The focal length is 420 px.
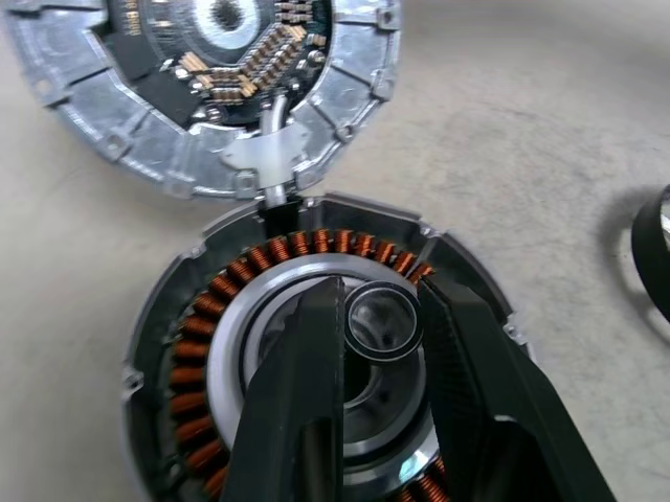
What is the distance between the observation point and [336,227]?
121mm

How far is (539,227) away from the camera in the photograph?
0.151 metres

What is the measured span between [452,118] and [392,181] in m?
0.050

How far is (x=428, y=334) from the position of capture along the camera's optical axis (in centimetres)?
9.1

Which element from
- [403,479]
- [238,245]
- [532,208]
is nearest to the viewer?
[403,479]

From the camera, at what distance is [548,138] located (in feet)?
0.585

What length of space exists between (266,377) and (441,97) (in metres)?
0.162

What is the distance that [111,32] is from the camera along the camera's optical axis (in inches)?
3.64

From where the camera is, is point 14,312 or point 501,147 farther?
point 501,147

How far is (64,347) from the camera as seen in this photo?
11.3 cm

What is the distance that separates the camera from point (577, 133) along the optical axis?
0.182 m

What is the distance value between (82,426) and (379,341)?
3.08 inches

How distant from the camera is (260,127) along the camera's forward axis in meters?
0.107

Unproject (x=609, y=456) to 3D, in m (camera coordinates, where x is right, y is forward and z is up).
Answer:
(0.076, 0.112, -0.056)

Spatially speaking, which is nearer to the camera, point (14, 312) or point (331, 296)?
point (331, 296)

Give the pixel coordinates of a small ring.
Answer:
(384, 321)

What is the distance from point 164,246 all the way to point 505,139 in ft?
0.465

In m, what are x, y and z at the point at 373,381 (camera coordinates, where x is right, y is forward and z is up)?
(0.009, 0.098, -0.031)
